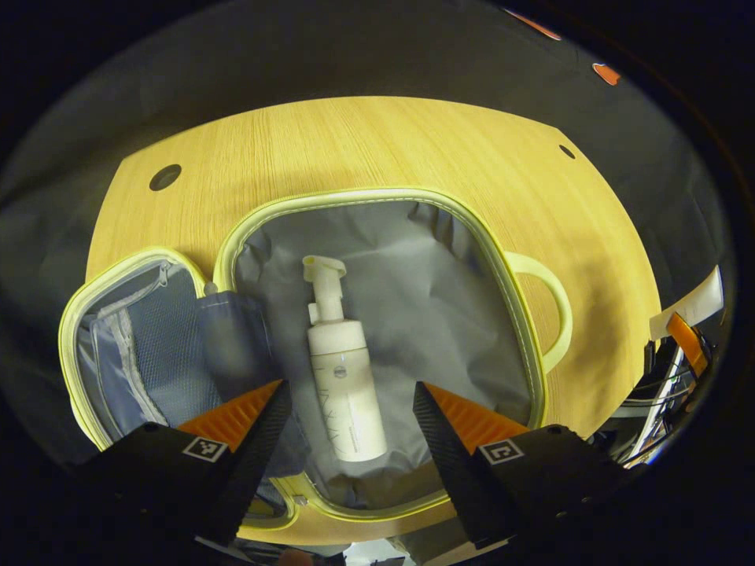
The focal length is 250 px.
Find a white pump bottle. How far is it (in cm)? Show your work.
Position in the image: (341, 366)
Endpoints: (311, 363), (367, 351)
Size in pixels = √((367 - 311)² + (363 - 351)²) = 57 px
Physical size ≈ 4.5 cm
Distance from the camera = focal length × physical size / size in pixels = 250 × 4.5 / 57 = 19.7 cm
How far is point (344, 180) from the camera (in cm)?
30.1
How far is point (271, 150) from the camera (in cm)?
29.9
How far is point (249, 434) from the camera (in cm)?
8.3
